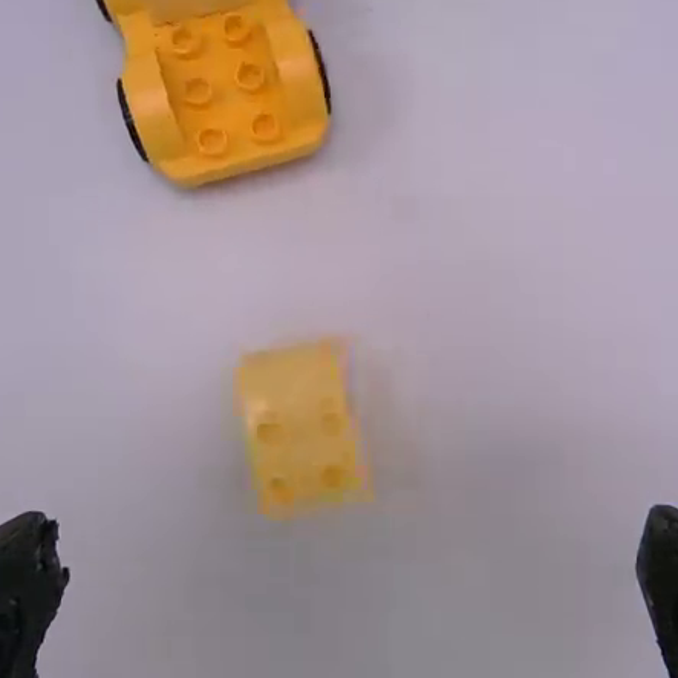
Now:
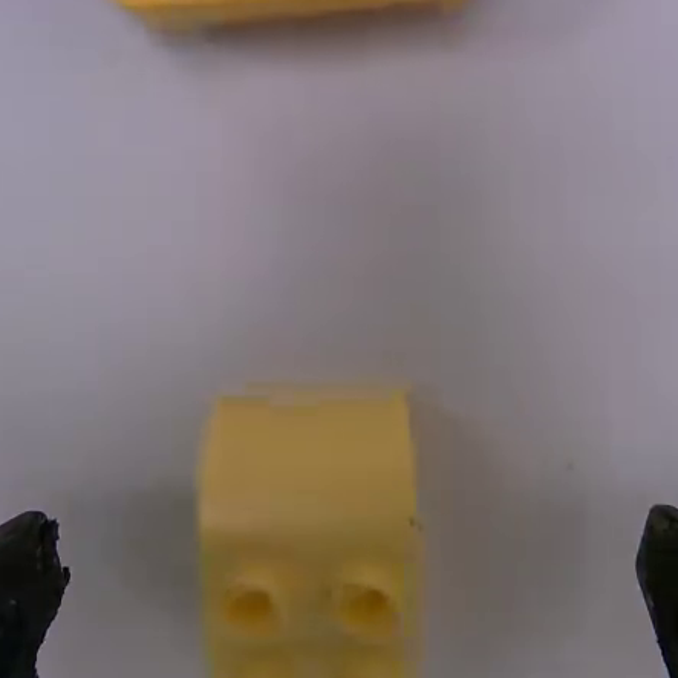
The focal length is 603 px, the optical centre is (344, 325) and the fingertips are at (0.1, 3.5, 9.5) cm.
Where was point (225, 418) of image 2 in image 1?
[247, 365]
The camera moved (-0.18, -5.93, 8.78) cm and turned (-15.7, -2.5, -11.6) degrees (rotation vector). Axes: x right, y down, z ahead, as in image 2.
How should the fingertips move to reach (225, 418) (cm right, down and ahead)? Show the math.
In image 1: (247, 365)
Lens distortion: small
Without the rotation = (247, 365) rotated by (15.7, 2.5, 11.6) degrees = (283, 181)
Parallax in y = 181 - 418 = -237 px
Pixels from centre = 181 - 325 = -144 px
Depth = (focal length * move down - pixels from centre * move ahead) / parallax = (603 * (-5.93) - (-144) * 8.78) / (-237) = (-3575.79 - (-1264.32)) / (-237) = -2311.47 / (-237) = 9.8 cm
Right of the camera = (x - centre x) * depth / focal length = (225 - 344) * 9.8 / 603 = -1.9 cm
Down from the camera = (y - centre y) * depth / focal length = (418 - 325) * 9.8 / 603 = 1.5 cm
From the fingertips = (right, down, depth) - fingertips = (-1.9, 1.5, 9.8) - (0.1, 3.5, 9.5) = (-2.0, -2.0, 0.3) cm
Between the fingers? maybe
